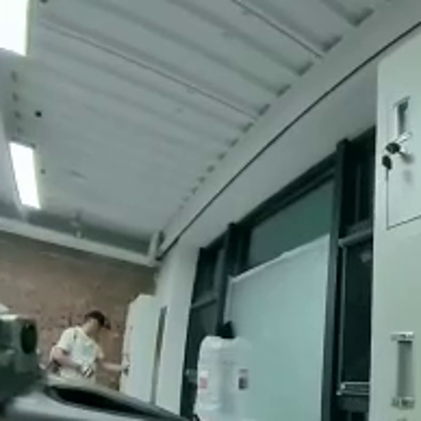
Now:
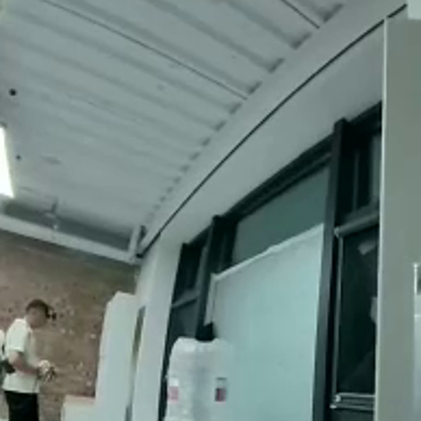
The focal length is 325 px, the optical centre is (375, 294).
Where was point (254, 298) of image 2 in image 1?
[269, 299]
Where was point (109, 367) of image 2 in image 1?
[133, 363]
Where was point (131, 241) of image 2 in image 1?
[150, 246]
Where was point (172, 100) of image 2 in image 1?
[189, 121]
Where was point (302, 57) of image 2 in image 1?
[307, 83]
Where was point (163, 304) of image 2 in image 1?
[183, 304]
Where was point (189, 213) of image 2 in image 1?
[206, 221]
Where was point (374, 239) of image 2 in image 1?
[371, 252]
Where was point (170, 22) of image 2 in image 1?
[185, 54]
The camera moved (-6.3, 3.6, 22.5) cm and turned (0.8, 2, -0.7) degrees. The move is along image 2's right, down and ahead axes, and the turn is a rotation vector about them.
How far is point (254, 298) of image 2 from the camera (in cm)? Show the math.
Match in image 1: (269, 299)
Lens distortion: small
With the camera's turn undone = (269, 299) rotated by (-0.8, -2, 0.7) degrees = (256, 302)
Disparity in y = 302 − 298 = 4 px, too small to triangulate
Depth by eye ≈ 213.6 cm
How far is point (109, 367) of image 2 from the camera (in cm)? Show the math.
Match in image 1: (133, 363)
Lens distortion: too large to triangulate
Depth by eye ≈ 274.3 cm
